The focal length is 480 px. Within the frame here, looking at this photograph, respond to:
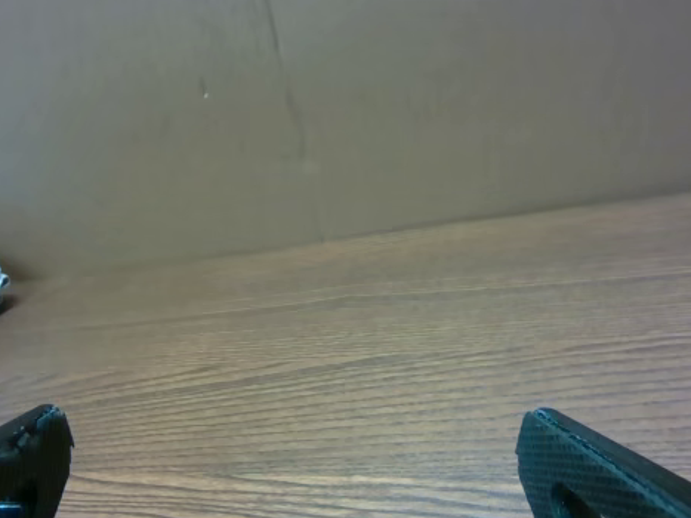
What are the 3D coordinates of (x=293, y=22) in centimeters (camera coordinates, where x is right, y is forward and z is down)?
(-5.7, 52.1, -25.9)

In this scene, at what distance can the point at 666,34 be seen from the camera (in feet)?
1.691

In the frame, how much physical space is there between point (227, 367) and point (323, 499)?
0.576 feet

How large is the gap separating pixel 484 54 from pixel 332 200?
9.43 inches

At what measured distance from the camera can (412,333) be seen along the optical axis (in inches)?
17.16

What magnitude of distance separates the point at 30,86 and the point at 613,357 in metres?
0.694

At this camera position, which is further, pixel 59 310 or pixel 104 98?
pixel 59 310

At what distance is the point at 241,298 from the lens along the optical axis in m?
0.555

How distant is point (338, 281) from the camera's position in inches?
21.48

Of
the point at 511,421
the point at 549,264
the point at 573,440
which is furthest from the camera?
the point at 549,264

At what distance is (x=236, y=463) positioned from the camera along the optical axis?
33.4 centimetres

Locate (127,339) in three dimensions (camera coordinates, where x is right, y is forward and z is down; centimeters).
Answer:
(-24.4, 51.4, 9.1)

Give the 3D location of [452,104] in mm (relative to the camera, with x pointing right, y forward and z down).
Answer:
(119, 557, -175)

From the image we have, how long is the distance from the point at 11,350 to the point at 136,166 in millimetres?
279

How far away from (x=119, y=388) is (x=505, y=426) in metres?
0.338

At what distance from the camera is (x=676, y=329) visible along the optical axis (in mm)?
383

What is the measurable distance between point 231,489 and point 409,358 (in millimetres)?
172

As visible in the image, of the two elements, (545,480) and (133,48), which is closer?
(545,480)

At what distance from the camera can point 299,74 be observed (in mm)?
548

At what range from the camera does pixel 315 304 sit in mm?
511

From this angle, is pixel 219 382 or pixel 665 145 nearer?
pixel 219 382

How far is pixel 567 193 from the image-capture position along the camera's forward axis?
0.602 metres

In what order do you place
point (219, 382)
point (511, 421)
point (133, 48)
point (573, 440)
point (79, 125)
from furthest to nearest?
point (79, 125), point (133, 48), point (219, 382), point (511, 421), point (573, 440)
